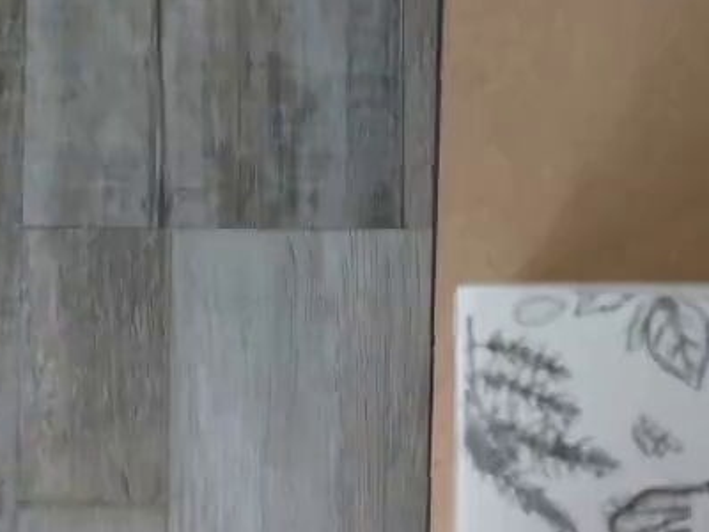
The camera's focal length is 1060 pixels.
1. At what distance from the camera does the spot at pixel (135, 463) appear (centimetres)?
37.9 centimetres
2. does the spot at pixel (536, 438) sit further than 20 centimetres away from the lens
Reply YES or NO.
NO
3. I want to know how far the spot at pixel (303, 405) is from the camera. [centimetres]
37.3 centimetres
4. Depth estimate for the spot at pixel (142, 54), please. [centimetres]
38.5 centimetres
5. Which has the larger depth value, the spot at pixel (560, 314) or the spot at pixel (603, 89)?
the spot at pixel (603, 89)
